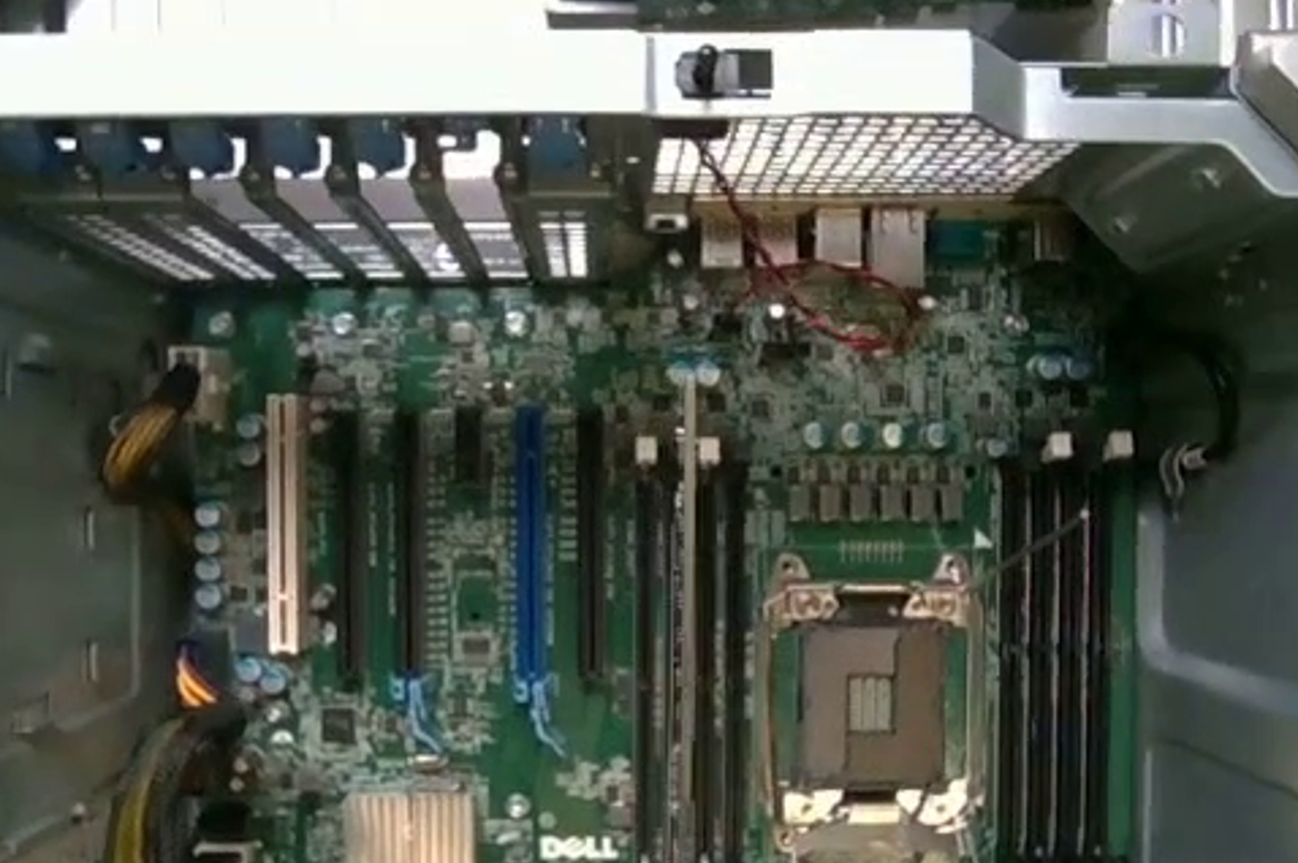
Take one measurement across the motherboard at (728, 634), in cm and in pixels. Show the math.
True size ≈ 30.8 cm
Edges: (226, 652), (1127, 621)
Size in pixels = √((1127 - 226)² + (652 - 621)²) = 902 px
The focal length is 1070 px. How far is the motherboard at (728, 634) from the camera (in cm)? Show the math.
Distance from the camera = focal length × true size / size in pixels = 1070 × 30.8 / 902 = 36.5 cm
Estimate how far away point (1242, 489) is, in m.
0.31
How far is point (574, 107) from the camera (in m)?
0.21
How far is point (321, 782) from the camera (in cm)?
36.5
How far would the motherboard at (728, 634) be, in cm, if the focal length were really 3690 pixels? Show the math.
Distance from the camera = focal length × true size / size in pixels = 3690 × 30.8 / 902 = 126.0 cm
